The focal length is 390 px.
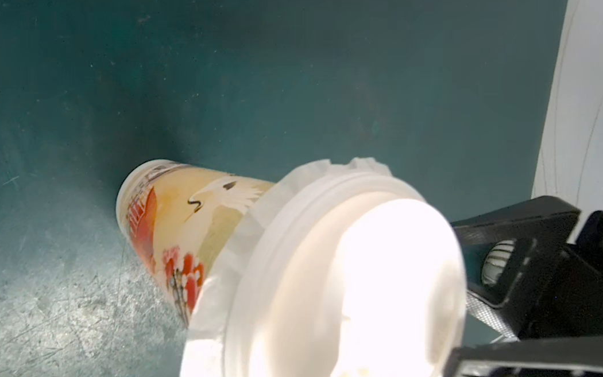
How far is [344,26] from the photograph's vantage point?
1.083ft

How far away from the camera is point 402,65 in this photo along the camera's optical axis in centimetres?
38.9

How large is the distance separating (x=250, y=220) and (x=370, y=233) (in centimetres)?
3.3

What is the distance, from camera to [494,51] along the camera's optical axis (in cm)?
49.1

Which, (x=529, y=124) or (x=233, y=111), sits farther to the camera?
(x=529, y=124)

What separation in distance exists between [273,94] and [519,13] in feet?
1.202

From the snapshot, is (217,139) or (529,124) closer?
(217,139)

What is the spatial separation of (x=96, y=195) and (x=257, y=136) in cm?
12.4

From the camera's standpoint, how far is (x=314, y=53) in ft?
1.034

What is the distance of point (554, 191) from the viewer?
650 millimetres

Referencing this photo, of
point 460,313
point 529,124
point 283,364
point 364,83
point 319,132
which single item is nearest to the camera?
point 283,364

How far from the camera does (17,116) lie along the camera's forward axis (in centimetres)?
18.6

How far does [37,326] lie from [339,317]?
20.7 cm

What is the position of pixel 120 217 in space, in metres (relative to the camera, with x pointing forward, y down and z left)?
(0.223, 0.016, 0.113)

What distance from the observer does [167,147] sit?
246 mm

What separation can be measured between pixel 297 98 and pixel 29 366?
0.840ft

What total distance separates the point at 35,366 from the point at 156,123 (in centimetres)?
16.3

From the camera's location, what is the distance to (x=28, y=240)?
0.200 meters

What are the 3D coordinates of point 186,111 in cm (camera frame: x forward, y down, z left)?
(25.1, -4.9, 7.8)

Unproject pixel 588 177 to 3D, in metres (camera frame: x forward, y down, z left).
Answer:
(0.619, -0.013, -0.392)

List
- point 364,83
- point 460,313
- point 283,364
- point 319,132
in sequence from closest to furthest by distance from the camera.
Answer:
1. point 283,364
2. point 460,313
3. point 319,132
4. point 364,83

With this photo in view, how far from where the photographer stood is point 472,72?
1.543 ft
